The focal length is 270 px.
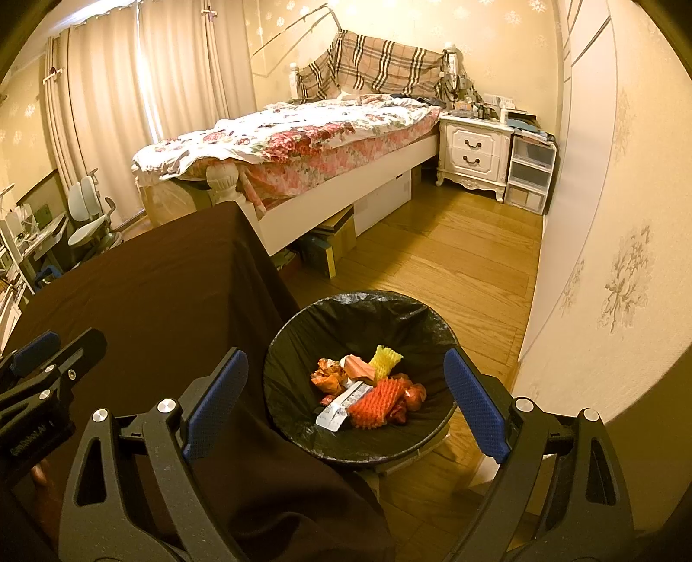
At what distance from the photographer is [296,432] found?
27.8 cm

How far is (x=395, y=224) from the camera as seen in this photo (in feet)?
4.86

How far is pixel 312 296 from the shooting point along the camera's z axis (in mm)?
1104

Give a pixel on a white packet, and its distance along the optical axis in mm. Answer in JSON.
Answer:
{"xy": [342, 407], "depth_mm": 323}

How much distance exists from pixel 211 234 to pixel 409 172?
4.828 ft

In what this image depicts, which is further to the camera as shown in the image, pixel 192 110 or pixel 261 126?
pixel 192 110

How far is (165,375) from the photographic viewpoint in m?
0.19

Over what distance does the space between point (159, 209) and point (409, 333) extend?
6.305 ft

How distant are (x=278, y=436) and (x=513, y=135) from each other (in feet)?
6.42

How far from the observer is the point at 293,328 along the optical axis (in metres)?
0.40

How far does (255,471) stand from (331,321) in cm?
29.0

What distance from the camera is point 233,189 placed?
0.67m

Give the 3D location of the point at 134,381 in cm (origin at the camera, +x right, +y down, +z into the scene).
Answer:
(-20.8, 9.9, 18.4)

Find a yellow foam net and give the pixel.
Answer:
[385, 357]

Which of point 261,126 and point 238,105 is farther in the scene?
point 238,105

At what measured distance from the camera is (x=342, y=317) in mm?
424

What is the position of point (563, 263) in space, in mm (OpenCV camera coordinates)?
(625, -45, 583)

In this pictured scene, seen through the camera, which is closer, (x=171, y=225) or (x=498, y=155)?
(x=171, y=225)

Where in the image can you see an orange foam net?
(376, 400)

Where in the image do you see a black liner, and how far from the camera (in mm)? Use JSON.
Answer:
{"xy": [303, 342], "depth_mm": 405}

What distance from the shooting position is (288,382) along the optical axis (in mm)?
346
